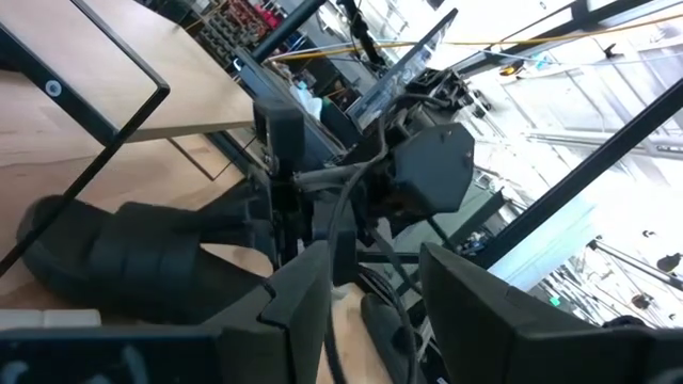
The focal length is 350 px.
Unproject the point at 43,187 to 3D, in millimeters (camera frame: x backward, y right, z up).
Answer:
(-310, -273, 7)

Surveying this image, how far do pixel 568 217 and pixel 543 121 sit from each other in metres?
1.058

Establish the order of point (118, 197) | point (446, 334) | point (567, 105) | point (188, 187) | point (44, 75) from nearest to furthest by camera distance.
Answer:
point (446, 334) < point (44, 75) < point (118, 197) < point (188, 187) < point (567, 105)

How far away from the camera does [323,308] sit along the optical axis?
3.51 inches

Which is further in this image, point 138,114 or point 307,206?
point 307,206

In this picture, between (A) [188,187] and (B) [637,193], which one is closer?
(A) [188,187]

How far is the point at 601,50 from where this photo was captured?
277.0 centimetres

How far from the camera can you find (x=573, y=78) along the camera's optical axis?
325.3 centimetres

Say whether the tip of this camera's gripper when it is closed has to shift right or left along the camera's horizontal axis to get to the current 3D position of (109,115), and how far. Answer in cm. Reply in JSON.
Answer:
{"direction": "left", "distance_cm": 13.2}

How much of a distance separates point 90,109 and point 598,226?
3882 mm

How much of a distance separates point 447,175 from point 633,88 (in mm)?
3443

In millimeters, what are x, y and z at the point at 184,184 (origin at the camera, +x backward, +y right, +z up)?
(-512, -239, 17)

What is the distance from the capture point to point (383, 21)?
3.872m

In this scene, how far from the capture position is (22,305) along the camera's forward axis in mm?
228

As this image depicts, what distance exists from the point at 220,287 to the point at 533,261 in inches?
142.37

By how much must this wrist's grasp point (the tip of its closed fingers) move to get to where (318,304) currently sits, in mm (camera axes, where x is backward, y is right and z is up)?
(27, -16, -7)

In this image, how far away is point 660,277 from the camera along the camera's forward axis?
2892 millimetres

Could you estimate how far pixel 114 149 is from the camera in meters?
0.181

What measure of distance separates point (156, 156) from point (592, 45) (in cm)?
346.9

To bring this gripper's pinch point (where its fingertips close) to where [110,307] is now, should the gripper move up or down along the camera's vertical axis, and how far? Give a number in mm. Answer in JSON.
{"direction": "down", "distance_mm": 65}

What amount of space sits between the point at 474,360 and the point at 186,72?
39.7 centimetres

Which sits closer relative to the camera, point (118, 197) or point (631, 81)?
point (118, 197)

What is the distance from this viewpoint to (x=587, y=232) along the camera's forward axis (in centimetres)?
317.7

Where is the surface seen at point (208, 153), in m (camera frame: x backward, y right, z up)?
(-0.659, -0.260, 0.081)

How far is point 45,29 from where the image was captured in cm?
19.1

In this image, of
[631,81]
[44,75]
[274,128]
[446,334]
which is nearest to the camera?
[446,334]

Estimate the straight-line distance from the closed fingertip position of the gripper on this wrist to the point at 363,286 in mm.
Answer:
649
